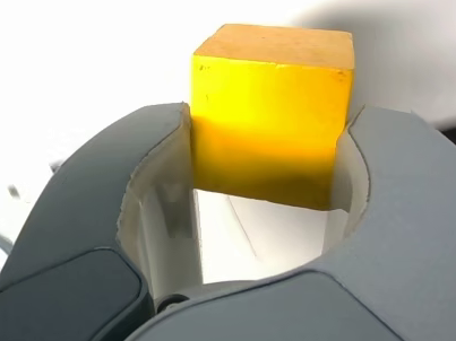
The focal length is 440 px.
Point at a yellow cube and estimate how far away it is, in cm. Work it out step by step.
Pixel: (274, 114)
Edges: (190, 99), (346, 123)
Size in pixels = sqrt((346 - 190)^2 + (123 - 99)^2) = 158 px
Actual size ≈ 3.8 cm
Distance from the camera = focal length * actual size / size in pixels = 440 * 3.8 / 158 = 10.6 cm
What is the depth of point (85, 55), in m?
0.264
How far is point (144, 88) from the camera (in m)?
0.265
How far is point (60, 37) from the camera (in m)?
0.262
